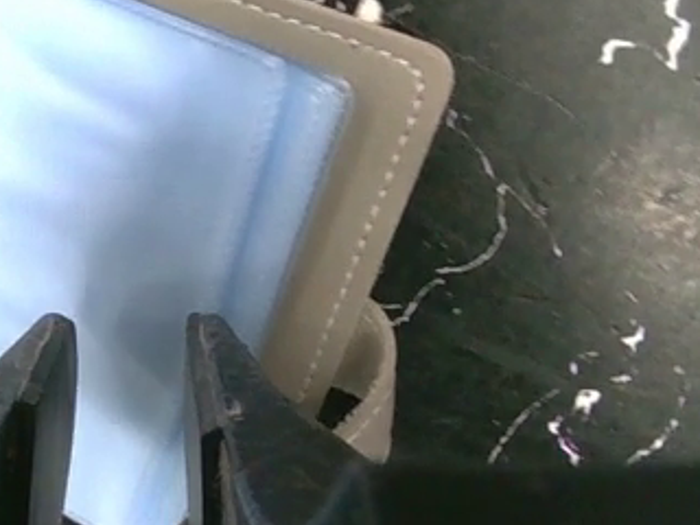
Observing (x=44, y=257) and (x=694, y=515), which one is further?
(x=44, y=257)

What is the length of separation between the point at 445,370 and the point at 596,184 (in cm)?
4.0

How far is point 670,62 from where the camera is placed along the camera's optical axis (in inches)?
5.64

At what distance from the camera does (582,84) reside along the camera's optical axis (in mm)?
146

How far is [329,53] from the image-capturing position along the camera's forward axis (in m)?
0.141

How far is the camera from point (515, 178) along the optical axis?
0.153m

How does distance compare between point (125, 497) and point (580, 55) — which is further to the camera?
point (125, 497)

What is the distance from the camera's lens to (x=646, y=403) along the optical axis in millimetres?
166

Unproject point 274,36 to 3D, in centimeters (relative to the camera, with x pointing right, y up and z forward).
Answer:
(-1.1, 3.4, 14.0)

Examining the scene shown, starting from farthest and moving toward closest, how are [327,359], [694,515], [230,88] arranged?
[327,359] → [230,88] → [694,515]

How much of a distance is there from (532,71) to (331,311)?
0.049 m

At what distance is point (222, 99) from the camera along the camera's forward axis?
0.138 metres

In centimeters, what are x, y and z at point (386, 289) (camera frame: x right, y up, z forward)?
(0.5, -0.4, 16.4)

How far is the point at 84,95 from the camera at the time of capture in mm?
141

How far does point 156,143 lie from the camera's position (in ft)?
0.467

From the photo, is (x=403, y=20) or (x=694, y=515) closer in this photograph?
(x=694, y=515)

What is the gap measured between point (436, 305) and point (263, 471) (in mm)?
83

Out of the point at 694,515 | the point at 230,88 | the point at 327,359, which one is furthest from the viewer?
the point at 327,359

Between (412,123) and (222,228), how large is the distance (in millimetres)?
33

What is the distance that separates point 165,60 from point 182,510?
3.29 inches

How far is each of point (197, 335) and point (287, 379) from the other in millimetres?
36

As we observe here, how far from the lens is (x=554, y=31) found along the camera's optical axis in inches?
5.64

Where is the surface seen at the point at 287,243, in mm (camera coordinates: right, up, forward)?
(-10, 3, 148)
